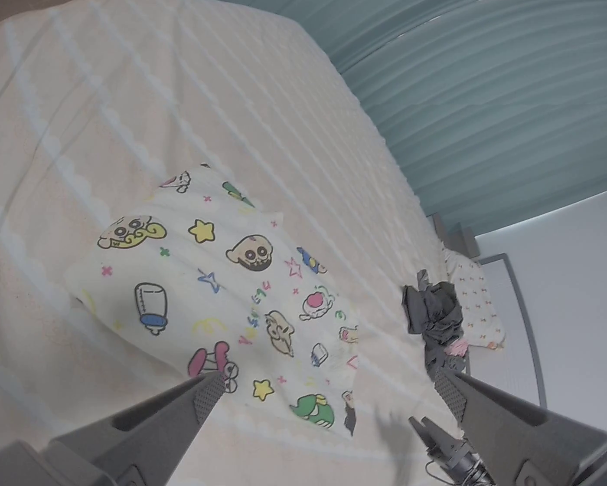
closer to camera (point x=259, y=76 vs point x=259, y=441): point x=259, y=441
true distance point x=461, y=130 to point x=368, y=241: 49.5 in
point x=321, y=276 depth: 11.5 in
shallower of point x=368, y=241 and point x=504, y=178: point x=368, y=241
point x=295, y=78 depth from viewpoint: 22.2 in
camera depth of point x=461, y=130: 44.9 in
Euclidean point x=259, y=76–point x=259, y=441: 24.3 in
